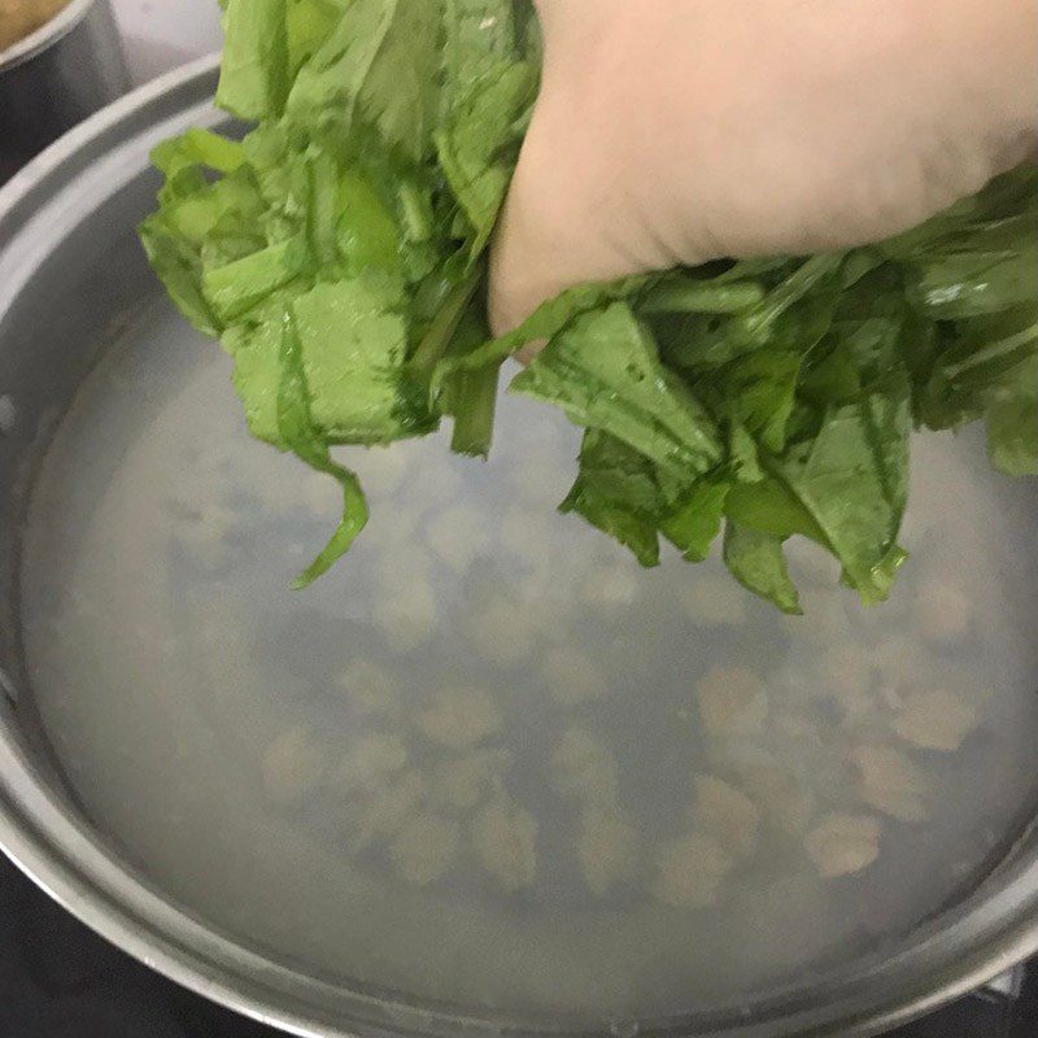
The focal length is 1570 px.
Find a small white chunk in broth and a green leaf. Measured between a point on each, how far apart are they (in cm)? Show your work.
Small white chunk in broth: at (606, 847), depth: about 38.4 cm
Green leaf: at (314, 454), depth: about 31.2 cm
Offset across the image: about 11.2 cm
Depth offset = 38.4 - 31.2 = 7.2 cm
Straight-line distance = sqrt(offset across the image^2 + depth offset^2) = sqrt(11.2^2 + 7.2^2) = 13.3 cm
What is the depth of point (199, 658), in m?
0.414
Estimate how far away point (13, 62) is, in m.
0.417
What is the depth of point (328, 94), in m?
0.297
